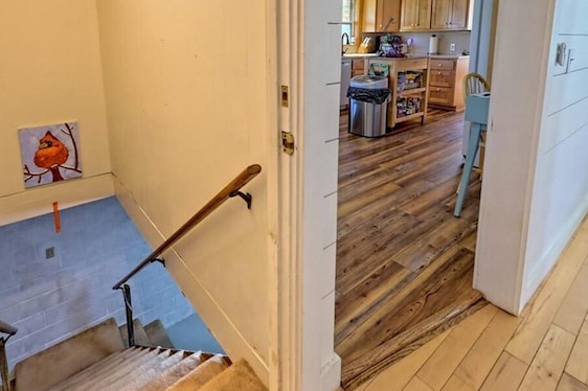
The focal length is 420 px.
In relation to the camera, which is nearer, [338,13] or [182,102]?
[338,13]

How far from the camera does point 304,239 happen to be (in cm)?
126

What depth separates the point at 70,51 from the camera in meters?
3.30

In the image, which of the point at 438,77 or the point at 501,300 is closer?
the point at 501,300

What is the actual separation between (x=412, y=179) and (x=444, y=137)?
177 centimetres

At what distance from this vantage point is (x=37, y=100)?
10.7 ft

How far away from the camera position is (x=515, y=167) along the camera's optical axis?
1758mm

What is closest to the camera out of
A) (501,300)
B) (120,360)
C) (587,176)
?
(501,300)

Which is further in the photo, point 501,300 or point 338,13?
point 501,300

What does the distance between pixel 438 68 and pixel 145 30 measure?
5.77m

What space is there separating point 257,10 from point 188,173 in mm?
1015

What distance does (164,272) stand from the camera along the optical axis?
462 cm

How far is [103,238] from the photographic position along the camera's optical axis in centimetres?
404

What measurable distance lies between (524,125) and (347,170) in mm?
2190

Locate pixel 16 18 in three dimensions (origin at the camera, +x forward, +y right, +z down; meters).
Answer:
(3.04, -2.05, -1.31)

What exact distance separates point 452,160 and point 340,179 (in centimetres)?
128

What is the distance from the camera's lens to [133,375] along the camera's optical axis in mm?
2618

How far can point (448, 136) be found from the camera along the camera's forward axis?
5118 millimetres

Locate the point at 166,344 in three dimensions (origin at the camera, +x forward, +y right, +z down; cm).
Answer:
(428, -131, 153)

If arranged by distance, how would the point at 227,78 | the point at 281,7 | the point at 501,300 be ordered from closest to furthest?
the point at 281,7, the point at 227,78, the point at 501,300

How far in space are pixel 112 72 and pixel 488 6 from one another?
324cm

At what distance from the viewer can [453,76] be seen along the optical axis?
22.1 ft

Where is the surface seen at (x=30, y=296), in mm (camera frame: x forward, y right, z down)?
(3765, -2395, 919)
